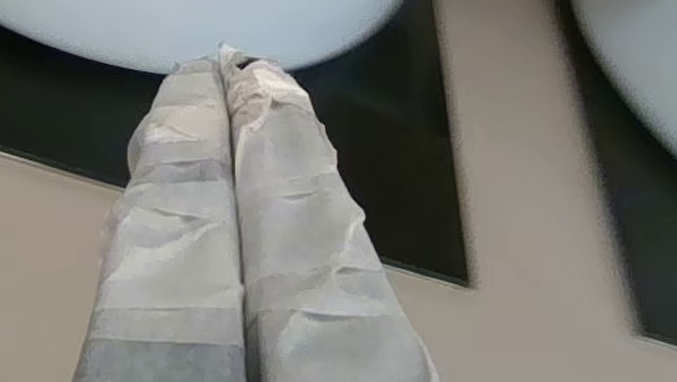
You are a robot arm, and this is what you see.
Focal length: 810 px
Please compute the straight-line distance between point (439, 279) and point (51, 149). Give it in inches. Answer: 6.8 in
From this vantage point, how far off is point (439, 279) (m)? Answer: 0.361 m
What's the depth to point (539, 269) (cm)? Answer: 38.9 cm
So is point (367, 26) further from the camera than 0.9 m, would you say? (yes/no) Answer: no
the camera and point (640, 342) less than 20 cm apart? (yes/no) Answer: no
